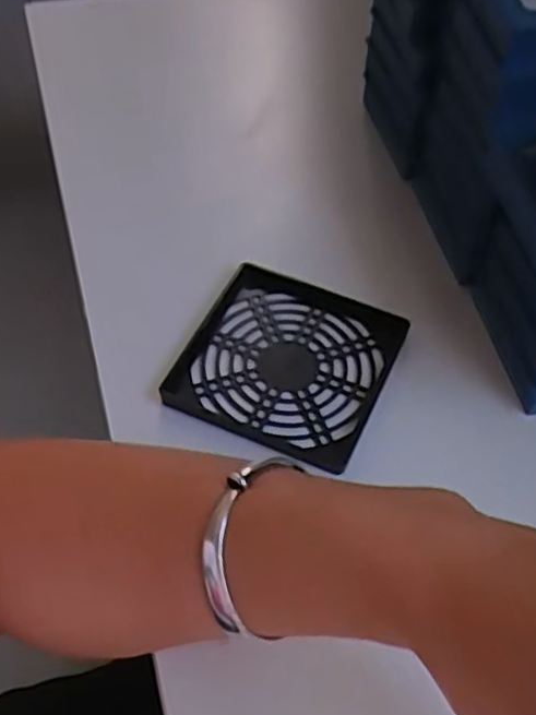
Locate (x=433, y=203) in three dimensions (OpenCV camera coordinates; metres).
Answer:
(0.096, -0.087, 0.432)

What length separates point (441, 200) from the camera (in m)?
0.413

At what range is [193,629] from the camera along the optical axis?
24.2 centimetres

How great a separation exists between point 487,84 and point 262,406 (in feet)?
0.572

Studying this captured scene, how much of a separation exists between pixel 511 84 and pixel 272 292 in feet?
0.485

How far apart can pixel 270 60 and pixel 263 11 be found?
0.313ft

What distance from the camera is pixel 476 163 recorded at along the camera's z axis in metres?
0.350

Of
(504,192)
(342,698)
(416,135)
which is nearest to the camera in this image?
(342,698)

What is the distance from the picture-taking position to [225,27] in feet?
2.077

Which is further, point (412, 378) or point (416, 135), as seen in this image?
point (416, 135)

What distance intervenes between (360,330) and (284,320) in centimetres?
4.0

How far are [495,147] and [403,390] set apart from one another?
0.116 m

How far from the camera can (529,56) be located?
314 mm

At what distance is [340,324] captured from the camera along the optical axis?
0.387 metres

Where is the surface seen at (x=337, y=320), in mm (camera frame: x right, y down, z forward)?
(37, -19, 390)

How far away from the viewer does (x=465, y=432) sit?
0.359 m

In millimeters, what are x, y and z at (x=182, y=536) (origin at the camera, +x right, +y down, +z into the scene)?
(-28, 58, 230)

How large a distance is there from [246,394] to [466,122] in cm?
16.6

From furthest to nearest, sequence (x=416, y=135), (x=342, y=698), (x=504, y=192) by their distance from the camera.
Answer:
1. (x=416, y=135)
2. (x=504, y=192)
3. (x=342, y=698)

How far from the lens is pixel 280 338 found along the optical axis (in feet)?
1.250

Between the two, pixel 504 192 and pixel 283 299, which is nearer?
pixel 504 192

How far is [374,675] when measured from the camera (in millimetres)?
254

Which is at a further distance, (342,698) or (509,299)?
(509,299)
